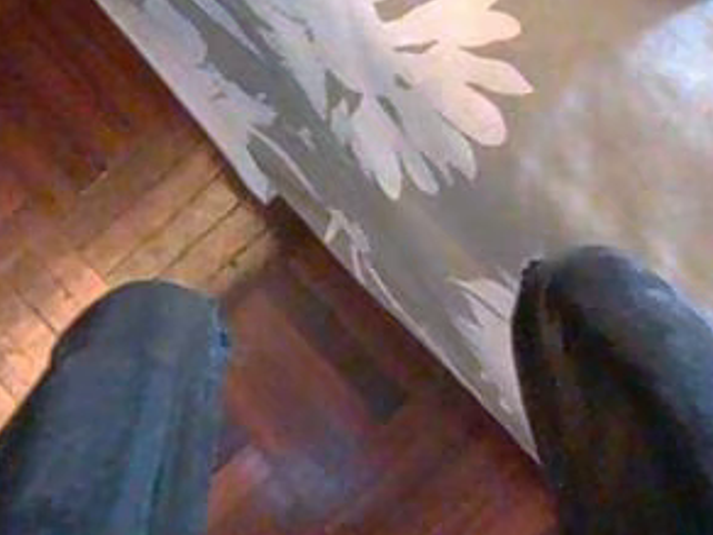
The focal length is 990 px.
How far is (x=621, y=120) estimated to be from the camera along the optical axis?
263 mm

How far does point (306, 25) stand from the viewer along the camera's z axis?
0.308 meters

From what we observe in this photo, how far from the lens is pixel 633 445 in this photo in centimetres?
7.1

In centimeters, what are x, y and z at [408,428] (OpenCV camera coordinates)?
(3.4, 11.0, 65.7)

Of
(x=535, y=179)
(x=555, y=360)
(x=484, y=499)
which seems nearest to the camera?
(x=555, y=360)

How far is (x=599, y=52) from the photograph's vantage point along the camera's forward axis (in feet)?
0.851

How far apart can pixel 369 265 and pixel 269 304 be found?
251 mm

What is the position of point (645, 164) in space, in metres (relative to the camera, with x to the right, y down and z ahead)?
(0.076, -0.026, 0.264)

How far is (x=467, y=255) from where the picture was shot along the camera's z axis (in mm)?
335

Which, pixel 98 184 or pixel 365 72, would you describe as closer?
pixel 365 72

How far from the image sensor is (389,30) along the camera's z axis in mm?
288

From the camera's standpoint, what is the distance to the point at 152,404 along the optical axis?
0.070 m

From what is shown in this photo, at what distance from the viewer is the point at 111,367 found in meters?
0.074

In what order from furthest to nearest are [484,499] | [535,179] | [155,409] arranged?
[484,499], [535,179], [155,409]

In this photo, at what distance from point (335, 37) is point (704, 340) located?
9.47 inches

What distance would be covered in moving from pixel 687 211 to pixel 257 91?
235 millimetres

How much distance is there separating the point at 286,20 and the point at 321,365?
0.378 m

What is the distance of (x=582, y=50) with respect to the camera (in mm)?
262

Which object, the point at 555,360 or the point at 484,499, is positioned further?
the point at 484,499

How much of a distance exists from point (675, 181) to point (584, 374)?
0.193 meters

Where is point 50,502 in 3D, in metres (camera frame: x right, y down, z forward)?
(-0.019, 0.015, 0.060)

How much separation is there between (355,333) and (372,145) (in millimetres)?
349

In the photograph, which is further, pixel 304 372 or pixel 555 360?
pixel 304 372
